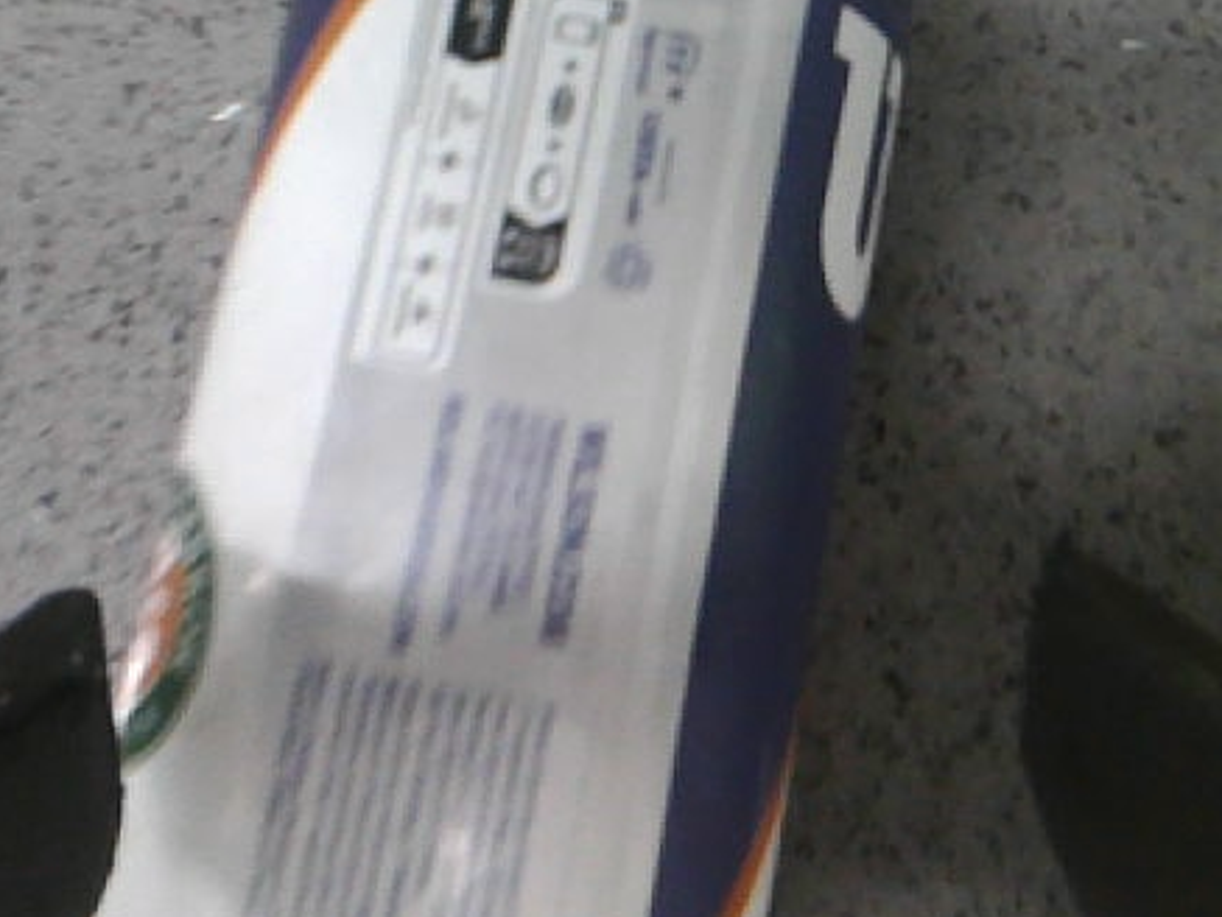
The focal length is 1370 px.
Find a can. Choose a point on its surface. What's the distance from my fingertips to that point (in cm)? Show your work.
Where the fingertips would meet: at (580, 675), depth ≈ 11.7 cm
Can: at (462, 680), depth ≈ 12.7 cm
Ahead = object depth − fingertip depth = 12.7 − 11.7 = 1.0 cm
Right of the fingertips ≈ -1.1 cm
Down from the fingertips ≈ 0.3 cm
Straight-line distance = √(ahead² + right² + down²) = √(1.0² + (-1.1)² + 0.3²) = 1.5 cm
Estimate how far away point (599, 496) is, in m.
0.130
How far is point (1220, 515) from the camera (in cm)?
18.5
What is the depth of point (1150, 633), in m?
0.098
